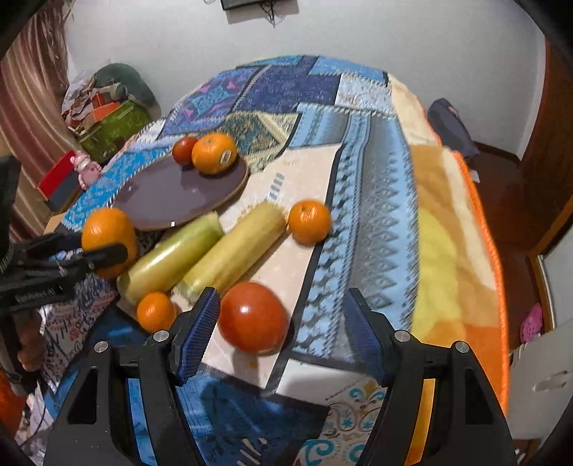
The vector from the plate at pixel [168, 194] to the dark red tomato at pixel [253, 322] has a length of twenty-three centimetres.
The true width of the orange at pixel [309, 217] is four centimetres.
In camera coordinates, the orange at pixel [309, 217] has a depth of seventeen centimetres.
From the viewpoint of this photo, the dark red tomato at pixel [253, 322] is twelve centimetres away.
